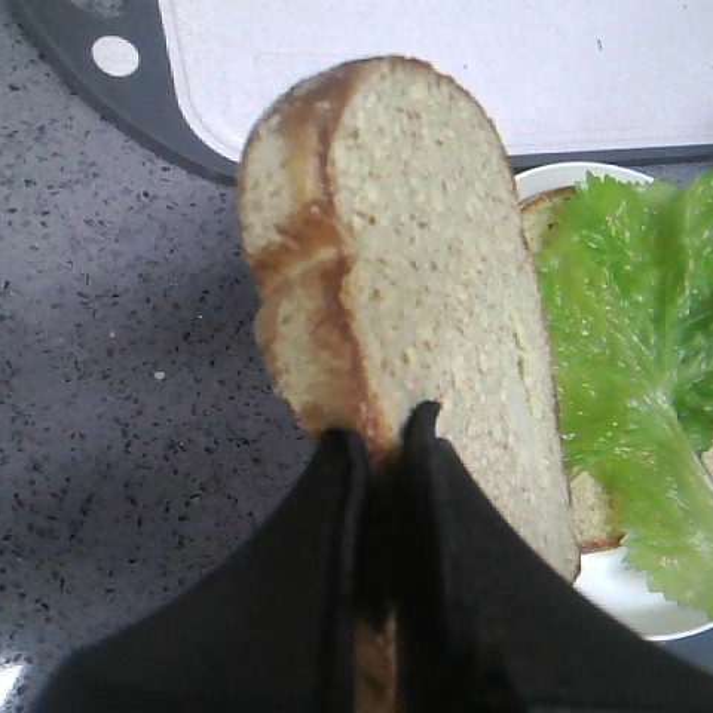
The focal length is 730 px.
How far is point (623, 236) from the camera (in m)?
0.271
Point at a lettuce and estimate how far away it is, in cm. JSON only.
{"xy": [667, 281], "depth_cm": 26.8}
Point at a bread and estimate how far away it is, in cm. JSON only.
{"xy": [389, 256], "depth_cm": 12.5}
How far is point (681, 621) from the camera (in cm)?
26.3
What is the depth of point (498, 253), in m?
0.158
